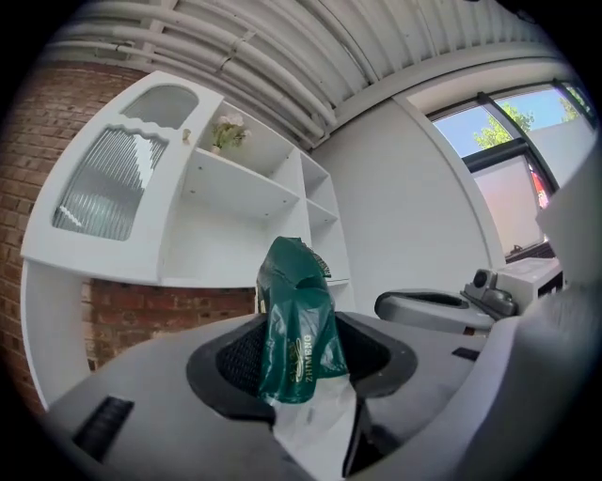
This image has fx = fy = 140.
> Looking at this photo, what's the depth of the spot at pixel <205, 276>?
About 42.7 cm.
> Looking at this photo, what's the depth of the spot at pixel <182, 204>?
About 42.1 cm.
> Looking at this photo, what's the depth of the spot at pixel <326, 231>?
About 79.0 cm.
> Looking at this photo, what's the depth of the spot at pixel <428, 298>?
About 11.8 cm.
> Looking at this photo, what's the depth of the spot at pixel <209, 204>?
About 49.7 cm.
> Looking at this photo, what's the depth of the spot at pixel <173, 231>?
About 38.2 cm.
